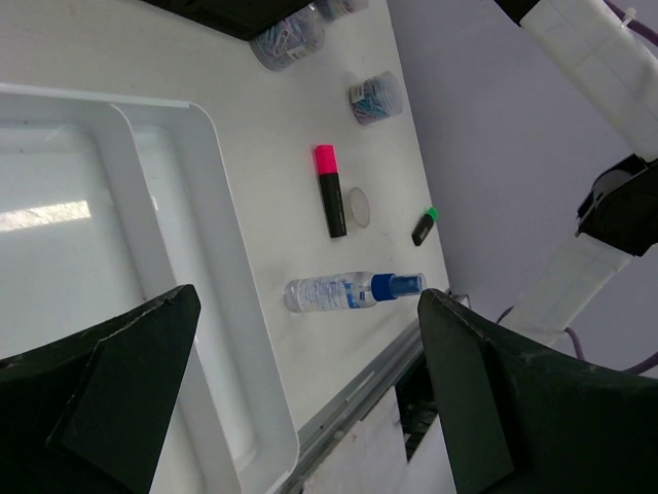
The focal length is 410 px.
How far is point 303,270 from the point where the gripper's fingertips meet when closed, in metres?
0.262

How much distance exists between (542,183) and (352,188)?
1.418 feet

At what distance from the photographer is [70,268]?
0.227 meters

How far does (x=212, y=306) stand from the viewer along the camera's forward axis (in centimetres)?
30.6

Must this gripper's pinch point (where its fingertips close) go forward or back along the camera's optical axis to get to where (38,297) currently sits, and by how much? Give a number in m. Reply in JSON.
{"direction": "forward", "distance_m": 0.062}

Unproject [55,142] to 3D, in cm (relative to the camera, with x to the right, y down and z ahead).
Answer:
(-15.3, -6.2, 22.9)

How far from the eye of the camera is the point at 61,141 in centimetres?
23.2

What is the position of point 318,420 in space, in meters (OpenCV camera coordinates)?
(-0.003, 0.167, 0.397)

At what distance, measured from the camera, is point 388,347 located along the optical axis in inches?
21.13

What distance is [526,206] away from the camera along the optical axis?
0.749 m

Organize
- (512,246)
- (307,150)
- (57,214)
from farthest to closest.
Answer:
(512,246), (307,150), (57,214)

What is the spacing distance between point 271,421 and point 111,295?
0.152 meters

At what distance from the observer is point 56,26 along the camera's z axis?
0.243m

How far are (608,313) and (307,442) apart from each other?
0.633 metres

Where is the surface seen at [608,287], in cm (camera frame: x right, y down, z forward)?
(51.0, 6.5, 71.0)

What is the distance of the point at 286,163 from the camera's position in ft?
1.357

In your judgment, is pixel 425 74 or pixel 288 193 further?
pixel 425 74

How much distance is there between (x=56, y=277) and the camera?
0.722 ft

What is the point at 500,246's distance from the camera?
0.789 m

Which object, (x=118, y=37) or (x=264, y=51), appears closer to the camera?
(x=118, y=37)

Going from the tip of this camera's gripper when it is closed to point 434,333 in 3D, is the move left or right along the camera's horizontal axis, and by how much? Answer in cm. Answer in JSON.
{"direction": "right", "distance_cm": 4.1}

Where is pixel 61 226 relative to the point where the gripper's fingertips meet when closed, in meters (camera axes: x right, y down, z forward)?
(-0.141, -0.030, 0.076)

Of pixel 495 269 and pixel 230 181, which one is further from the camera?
pixel 495 269

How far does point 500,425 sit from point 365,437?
413mm

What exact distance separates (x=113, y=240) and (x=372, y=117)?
1.332 feet

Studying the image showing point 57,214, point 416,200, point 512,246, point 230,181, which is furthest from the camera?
point 512,246

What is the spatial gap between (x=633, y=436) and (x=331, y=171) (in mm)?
421
